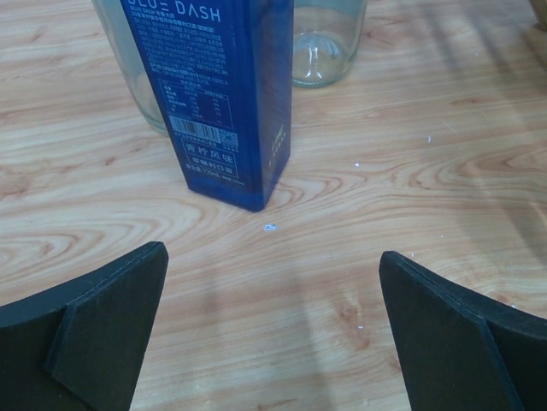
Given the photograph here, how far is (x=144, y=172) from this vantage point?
0.276 meters

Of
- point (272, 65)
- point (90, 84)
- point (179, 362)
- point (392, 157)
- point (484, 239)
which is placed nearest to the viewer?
point (272, 65)

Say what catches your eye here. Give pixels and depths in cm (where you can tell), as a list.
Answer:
- round clear bottle (325, 42)
- blue square bottle (223, 94): 17.3 cm

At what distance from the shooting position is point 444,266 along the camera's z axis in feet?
0.754

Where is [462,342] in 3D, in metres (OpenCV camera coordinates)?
(0.043, 0.031, 0.082)

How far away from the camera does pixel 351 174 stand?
0.271m

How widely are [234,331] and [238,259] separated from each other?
4.5 centimetres

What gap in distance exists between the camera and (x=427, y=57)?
0.342 metres

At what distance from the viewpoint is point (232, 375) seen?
19.8 cm

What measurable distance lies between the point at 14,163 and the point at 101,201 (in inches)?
3.36

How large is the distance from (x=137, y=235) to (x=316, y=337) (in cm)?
13.4

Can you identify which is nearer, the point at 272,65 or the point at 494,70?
the point at 272,65

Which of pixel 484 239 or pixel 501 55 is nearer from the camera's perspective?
pixel 484 239

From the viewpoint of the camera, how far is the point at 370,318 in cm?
21.4

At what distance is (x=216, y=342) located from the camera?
208 mm

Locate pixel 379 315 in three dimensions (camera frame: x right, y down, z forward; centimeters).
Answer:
(6.2, 6.4, 21.5)

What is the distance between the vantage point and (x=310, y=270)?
0.757 feet

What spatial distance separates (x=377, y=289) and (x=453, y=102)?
0.608 ft
